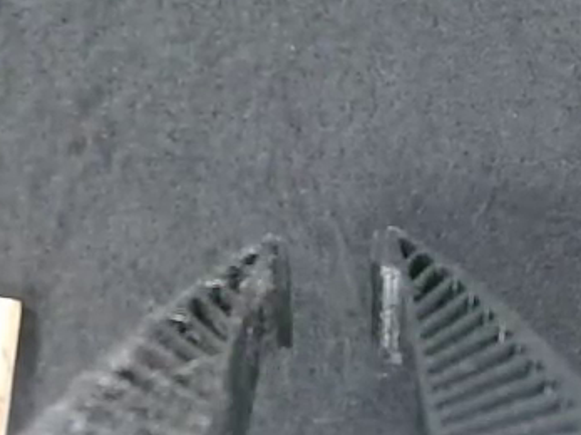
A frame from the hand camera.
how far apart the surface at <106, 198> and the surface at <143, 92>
They're about 2.4 centimeters apart.
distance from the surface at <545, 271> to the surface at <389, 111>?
Close to 4.7 centimeters.
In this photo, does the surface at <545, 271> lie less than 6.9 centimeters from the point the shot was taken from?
no
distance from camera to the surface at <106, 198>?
The camera is 16.3 centimeters from the surface at <106, 198>.
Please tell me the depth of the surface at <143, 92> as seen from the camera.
About 16.4 centimeters from the camera.
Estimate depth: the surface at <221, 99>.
Roughly 16.3 centimeters.
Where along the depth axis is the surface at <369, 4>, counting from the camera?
Depth: 16.3 centimeters.
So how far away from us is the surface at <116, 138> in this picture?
It's 16.4 centimeters away.
